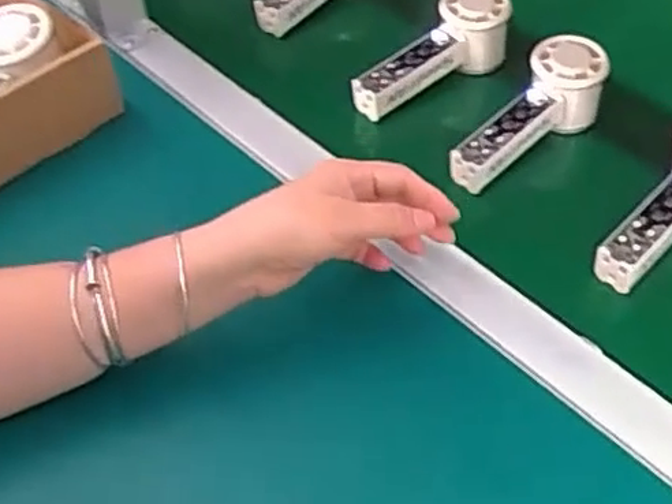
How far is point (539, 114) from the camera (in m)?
0.626
